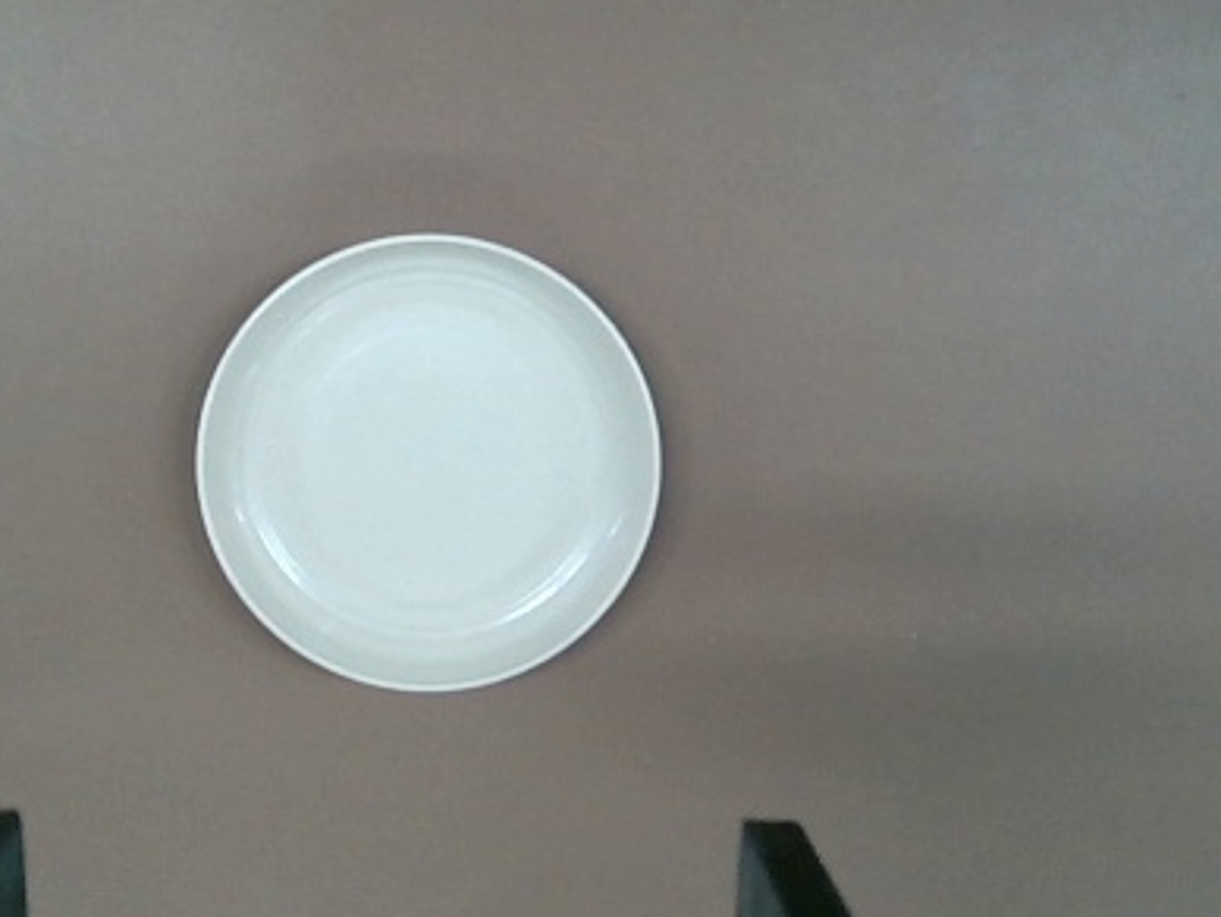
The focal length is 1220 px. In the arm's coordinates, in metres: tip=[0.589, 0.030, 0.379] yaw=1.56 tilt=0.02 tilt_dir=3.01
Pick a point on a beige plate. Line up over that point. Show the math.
Beige plate: pixel (428, 463)
Spot straight below the gripper: (438, 453)
Offset right in the picture ≈ -0.004 m
Offset up in the picture ≈ -0.004 m
Picture right, in the arm's axes = (cos(yaw), sin(yaw)) = (cos(1.56), sin(1.56)) = (0.011, 1.000)
Picture up, in the arm's axes = (-sin(yaw), cos(yaw)) = (-1.000, 0.011)
Move = offset right · picture right + offset up · picture up = -0.004 · (0.011, 1.000) + (-0.004) · (-1.000, 0.011) = (0.004, -0.004) m
Target = tip + move = (0.589, 0.030) + (0.004, -0.004) = (0.593, 0.026) m
Distance to move = √(0.004² + (-0.004)²) = 0.006 m
Lined up before moving (within 0.02 m)? 0.006 < 0.02, so yes
